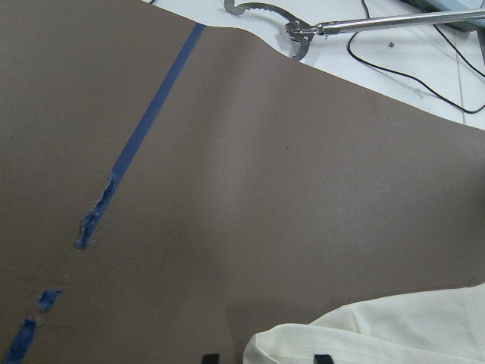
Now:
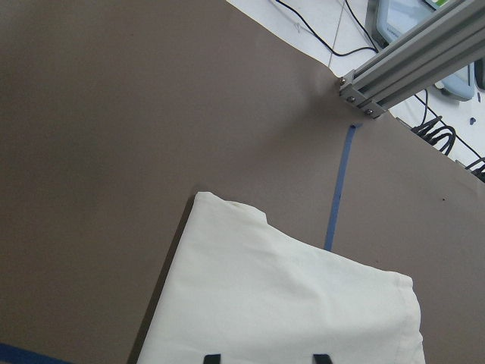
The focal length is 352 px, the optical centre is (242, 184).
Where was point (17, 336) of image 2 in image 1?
out of view
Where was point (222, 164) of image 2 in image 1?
[419, 280]
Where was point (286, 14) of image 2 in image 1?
[403, 82]
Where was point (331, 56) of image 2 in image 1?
[463, 115]
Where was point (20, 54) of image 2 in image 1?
[188, 193]
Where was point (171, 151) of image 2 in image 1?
[359, 275]
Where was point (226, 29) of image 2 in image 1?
[375, 117]
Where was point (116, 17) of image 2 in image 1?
[267, 131]
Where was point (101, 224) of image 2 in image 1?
out of view
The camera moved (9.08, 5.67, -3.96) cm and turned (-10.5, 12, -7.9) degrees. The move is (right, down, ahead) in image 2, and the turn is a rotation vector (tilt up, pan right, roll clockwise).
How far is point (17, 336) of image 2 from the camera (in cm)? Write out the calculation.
In image 1: out of view, so can't triangulate
Depth: about 23.9 cm
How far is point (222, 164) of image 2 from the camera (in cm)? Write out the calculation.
In image 1: (419, 280)
Lens distortion: small
Without the rotation = (419, 280) rotated by (10.5, -12, 7.9) degrees = (321, 225)
Shift in x = 321 - 222 = 99 px
Pixels from centre = 321 - 242 = 79 px
Depth = (focal length * move right - pixels from centre * move ahead) / shift = (352 * 9.08 - 79 * (-3.96)) / 99 = (3196.16 - (-312.84)) / 99 = 3509 / 99 = 35.4 cm
